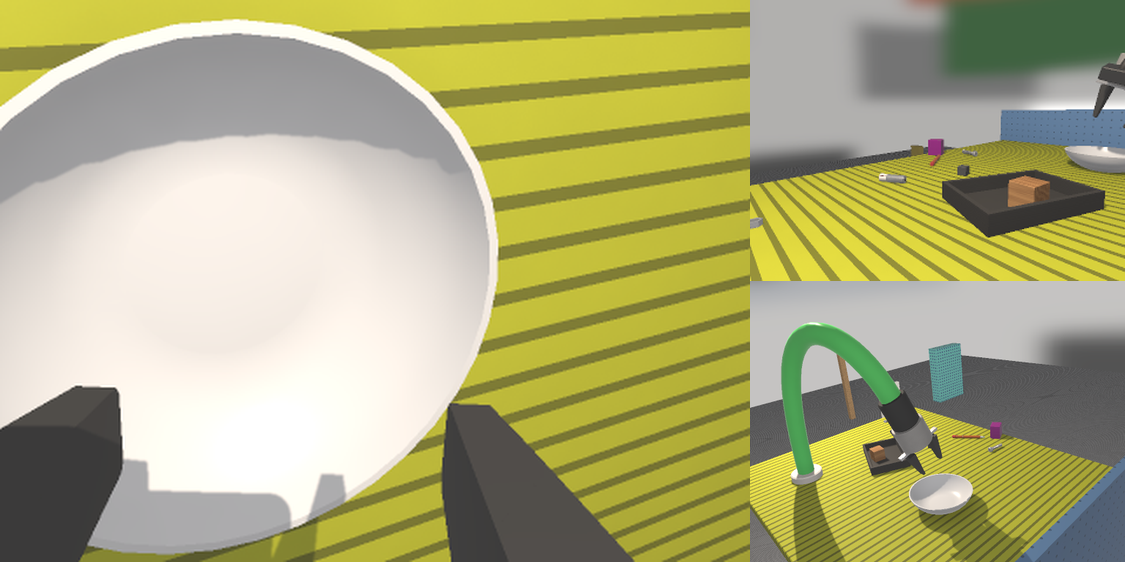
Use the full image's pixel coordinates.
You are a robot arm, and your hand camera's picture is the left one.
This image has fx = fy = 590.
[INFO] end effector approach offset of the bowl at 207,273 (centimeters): 9.5
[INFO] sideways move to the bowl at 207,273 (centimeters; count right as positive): -3.7
